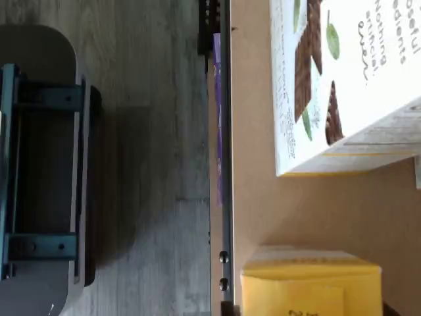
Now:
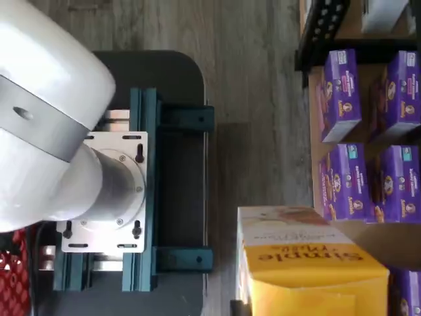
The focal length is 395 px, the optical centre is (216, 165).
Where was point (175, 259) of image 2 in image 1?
[34, 246]
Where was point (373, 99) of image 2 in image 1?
hidden
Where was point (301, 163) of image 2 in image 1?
[202, 148]
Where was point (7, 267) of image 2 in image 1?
out of view
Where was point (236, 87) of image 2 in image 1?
[138, 69]
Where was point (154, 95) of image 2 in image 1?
[11, 72]
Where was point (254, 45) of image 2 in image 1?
[157, 26]
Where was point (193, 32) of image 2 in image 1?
[93, 10]
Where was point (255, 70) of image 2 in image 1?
[158, 52]
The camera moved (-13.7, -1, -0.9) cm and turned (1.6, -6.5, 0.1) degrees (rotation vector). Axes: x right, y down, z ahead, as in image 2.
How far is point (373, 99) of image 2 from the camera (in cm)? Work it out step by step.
In image 1: hidden, so can't triangulate
Depth by eye ≈ 88.4 cm
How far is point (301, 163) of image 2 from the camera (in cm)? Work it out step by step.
In image 1: (202, 148)
Lens distortion: small
Without the rotation = (202, 148) rotated by (-1.6, 6.5, -0.1) degrees = (247, 159)
Shift in x = 247 − 301 = -54 px
Pixels from centre = 247 − 216 = 31 px
Depth = (focal length × move right − pixels from centre × move ahead) ÷ shift = (395 × (-13.7) − 31 × (-0.9)) ÷ (-54) = (-5411.5 − (-27.9)) ÷ (-54) = -5383.6 ÷ (-54) = 99.7 cm
